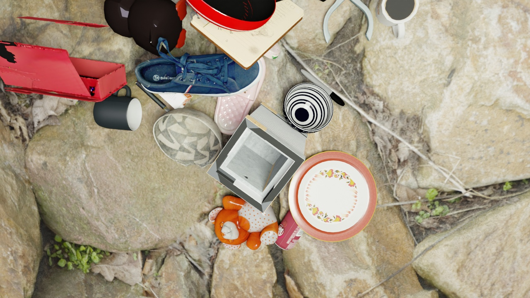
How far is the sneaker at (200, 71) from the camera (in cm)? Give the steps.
Edges: (142, 62), (250, 87)
True size across the view ≈ 25.1 cm
Size in pixels = sqrt((250 - 142)^2 + (87 - 62)^2) = 111 px
Focal length ≈ 380 px
Distance = focal length * true size / size in pixels = 380 * 25.1 / 111 = 85.9 cm
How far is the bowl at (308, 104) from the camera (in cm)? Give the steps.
Edges: (308, 82), (308, 132)
True size across the view ≈ 12.2 cm
Size in pixels = 132 - 82 = 50 px
Distance = focal length * true size / size in pixels = 380 * 12.2 / 50 = 92.7 cm
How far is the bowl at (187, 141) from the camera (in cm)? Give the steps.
Edges: (153, 136), (221, 136)
True size across the view ≈ 17.2 cm
Size in pixels = 221 - 153 = 68 px
Distance = focal length * true size / size in pixels = 380 * 17.2 / 68 = 96.1 cm
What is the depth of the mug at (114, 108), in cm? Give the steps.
Edges: (93, 108), (141, 108)
True size across the view ≈ 12.6 cm
Size in pixels = 141 - 93 = 48 px
Distance = focal length * true size / size in pixels = 380 * 12.6 / 48 = 99.8 cm
